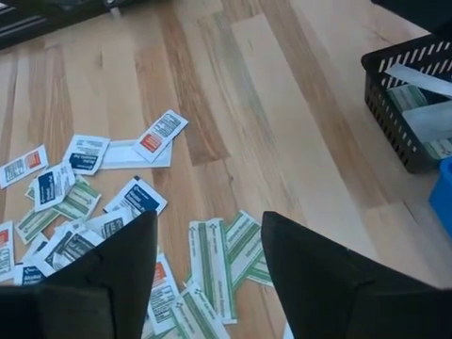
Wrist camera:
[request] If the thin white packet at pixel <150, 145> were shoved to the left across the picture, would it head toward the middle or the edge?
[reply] the edge
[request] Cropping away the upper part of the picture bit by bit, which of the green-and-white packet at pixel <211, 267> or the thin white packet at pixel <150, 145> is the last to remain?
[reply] the green-and-white packet
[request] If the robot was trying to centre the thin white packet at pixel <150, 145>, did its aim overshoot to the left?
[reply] no
